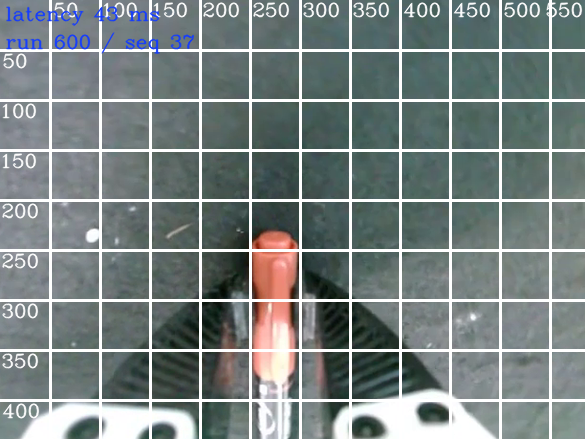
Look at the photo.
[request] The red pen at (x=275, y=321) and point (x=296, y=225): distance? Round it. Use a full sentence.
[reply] The segment joining the red pen at (x=275, y=321) and point (x=296, y=225) has a length of 1 inch.
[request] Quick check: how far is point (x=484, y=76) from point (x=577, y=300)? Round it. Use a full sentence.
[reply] The distance of point (x=484, y=76) from point (x=577, y=300) is about 3 inches.
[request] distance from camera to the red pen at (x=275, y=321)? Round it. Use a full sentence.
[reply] The red pen at (x=275, y=321) has a depth from the camera of 5 inches.
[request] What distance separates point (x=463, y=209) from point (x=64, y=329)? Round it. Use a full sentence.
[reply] Point (x=463, y=209) and point (x=64, y=329) sit about 5 inches from each other.
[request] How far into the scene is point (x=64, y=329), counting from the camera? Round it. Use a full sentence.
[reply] Point (x=64, y=329) appears at a camera distance of 5 inches.
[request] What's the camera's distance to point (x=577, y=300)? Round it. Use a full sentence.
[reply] From where the picture was taken, point (x=577, y=300) is about 6 inches away.
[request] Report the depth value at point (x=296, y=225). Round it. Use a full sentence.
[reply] Point (x=296, y=225) appears at a camera distance of 5 inches.
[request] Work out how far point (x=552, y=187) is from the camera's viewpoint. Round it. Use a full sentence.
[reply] The distance between the lens and point (x=552, y=187) is 5 inches.
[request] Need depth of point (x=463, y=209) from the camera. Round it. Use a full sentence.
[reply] Point (x=463, y=209) sits 5 inches from the camera.
